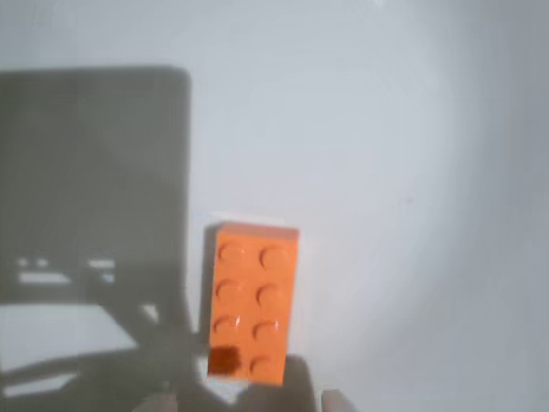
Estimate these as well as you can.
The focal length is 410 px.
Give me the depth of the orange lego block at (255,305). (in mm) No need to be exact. 100 millimetres
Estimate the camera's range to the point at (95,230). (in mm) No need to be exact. 115 millimetres
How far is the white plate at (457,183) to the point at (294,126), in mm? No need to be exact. 44 millimetres
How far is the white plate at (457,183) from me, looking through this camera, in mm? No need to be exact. 103 millimetres
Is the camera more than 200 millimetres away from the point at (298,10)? no
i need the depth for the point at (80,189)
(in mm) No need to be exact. 116 millimetres
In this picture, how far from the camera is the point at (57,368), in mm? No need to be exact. 107 millimetres
